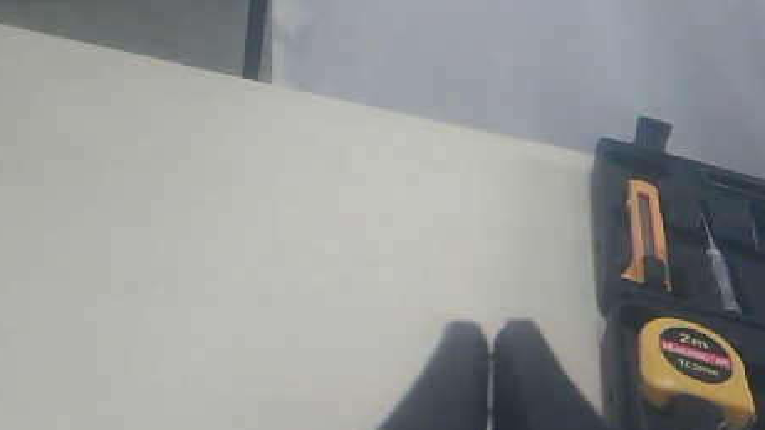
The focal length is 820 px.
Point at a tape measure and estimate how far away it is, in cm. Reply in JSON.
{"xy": [685, 360], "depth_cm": 40.6}
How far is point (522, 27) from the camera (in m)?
0.678
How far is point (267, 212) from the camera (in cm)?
49.8
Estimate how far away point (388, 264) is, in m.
0.485
